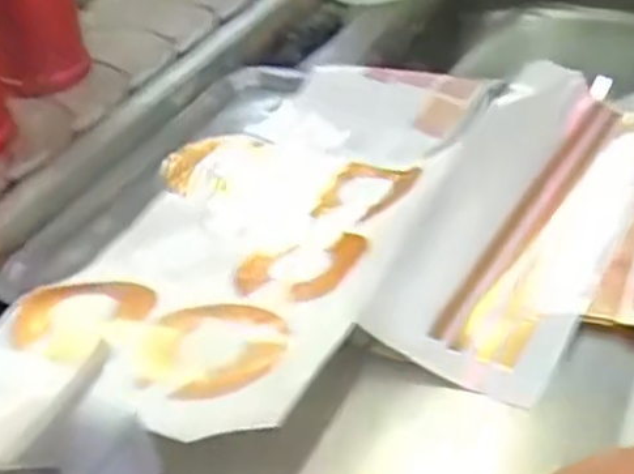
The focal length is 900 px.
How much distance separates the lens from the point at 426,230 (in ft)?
2.066

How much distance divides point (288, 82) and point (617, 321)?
1.325 feet

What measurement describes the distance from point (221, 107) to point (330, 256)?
0.255 m

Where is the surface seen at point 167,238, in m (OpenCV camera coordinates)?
(-0.109, 0.001, 0.657)

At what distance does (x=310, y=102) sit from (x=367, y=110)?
6.0 cm

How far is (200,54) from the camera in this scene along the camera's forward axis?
0.796 m

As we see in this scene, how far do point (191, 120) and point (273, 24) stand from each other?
17.0cm

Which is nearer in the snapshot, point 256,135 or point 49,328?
point 49,328

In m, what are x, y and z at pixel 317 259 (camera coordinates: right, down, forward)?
(0.000, 0.015, 0.589)

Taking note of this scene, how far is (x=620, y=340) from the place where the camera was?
497mm

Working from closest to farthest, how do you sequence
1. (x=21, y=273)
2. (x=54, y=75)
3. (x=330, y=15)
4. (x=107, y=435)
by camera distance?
(x=107, y=435) → (x=21, y=273) → (x=54, y=75) → (x=330, y=15)

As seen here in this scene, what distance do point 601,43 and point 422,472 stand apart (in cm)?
72.7

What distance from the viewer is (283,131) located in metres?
0.735

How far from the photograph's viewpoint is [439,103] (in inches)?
27.95

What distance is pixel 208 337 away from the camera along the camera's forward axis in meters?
0.518

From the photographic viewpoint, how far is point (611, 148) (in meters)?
0.657

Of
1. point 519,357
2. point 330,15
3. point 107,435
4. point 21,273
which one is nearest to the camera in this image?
point 107,435

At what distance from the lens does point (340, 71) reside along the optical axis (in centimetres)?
77.5

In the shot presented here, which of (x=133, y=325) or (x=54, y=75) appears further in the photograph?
(x=54, y=75)

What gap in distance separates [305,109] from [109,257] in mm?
210

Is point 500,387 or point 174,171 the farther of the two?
point 174,171

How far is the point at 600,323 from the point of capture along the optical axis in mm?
504

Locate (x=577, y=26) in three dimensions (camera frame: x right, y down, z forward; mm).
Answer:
(308, -249, 1053)
